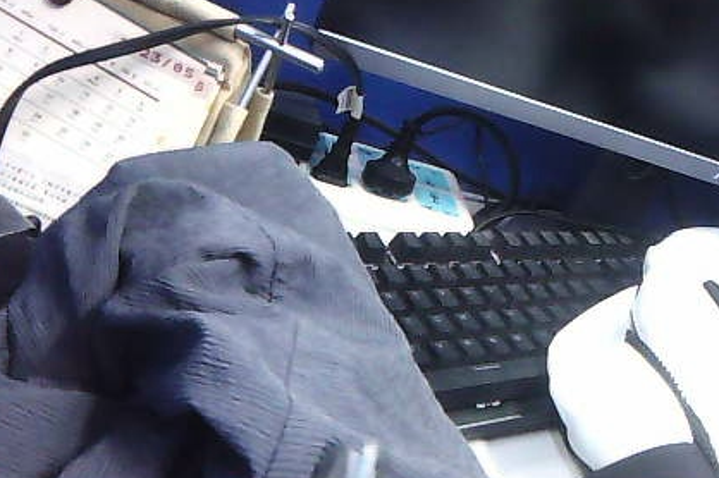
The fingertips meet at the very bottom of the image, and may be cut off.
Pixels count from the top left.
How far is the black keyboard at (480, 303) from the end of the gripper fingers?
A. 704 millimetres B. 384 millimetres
B
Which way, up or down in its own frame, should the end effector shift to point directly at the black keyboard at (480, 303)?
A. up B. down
B
